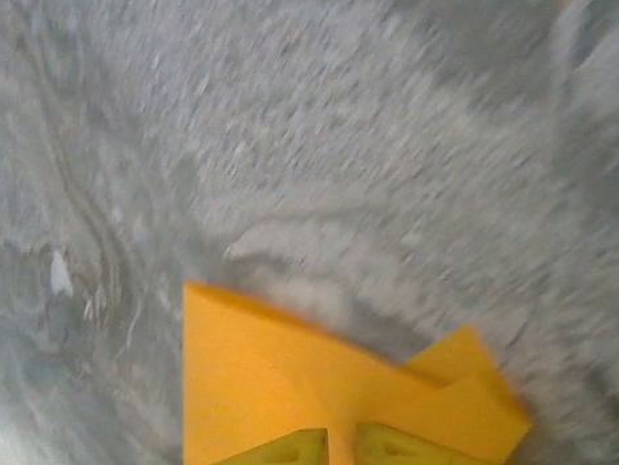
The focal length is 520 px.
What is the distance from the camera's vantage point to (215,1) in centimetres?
11.8

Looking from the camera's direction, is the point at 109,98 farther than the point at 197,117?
Yes

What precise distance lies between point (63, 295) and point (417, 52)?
17.0 cm

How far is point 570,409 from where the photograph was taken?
0.068m

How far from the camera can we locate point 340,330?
0.322ft

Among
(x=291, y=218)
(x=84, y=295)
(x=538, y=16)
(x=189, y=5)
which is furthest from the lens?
(x=84, y=295)

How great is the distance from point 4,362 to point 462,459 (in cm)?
26.4

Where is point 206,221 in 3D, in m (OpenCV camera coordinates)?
(-0.025, -0.003, 0.128)

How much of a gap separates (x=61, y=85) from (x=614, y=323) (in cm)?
18.4

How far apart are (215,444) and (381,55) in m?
0.097

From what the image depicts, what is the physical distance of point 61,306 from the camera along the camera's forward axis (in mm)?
202

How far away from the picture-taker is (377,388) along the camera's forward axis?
0.088 m

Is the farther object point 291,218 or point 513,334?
point 291,218

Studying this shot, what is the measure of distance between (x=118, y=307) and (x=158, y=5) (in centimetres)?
8.9

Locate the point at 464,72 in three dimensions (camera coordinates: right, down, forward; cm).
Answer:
(2.3, -2.4, 7.6)

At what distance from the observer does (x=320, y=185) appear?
9.9cm

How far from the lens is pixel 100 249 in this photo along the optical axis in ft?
0.565

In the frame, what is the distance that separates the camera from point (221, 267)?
0.125 meters

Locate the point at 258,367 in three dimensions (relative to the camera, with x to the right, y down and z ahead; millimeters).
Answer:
(-11, 29, 111)

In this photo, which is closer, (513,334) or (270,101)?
(513,334)

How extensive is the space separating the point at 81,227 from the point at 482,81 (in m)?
0.151

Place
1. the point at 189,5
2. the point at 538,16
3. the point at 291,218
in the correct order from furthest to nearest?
the point at 189,5 → the point at 291,218 → the point at 538,16

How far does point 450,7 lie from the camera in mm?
77
